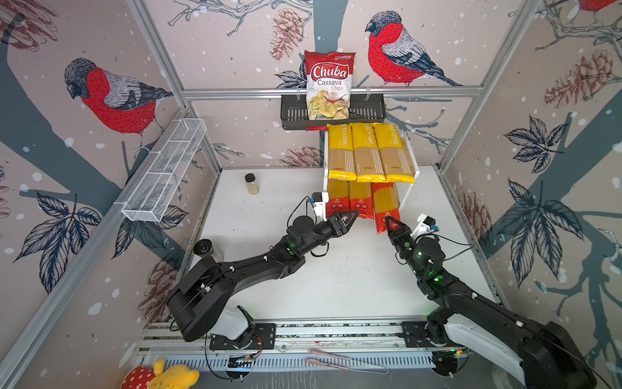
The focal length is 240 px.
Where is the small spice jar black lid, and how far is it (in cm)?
(253, 187), 108.9 cm
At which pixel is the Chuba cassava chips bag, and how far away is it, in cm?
(325, 103), 89.0 cm
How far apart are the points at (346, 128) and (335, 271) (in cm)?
53.4
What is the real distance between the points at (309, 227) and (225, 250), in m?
0.501
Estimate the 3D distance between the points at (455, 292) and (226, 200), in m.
0.952
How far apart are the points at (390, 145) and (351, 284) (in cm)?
51.9
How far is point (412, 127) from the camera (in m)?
1.117
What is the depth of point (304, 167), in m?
1.270
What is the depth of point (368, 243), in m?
0.951
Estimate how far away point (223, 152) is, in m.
1.206
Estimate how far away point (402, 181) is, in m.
0.711
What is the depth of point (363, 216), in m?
0.832
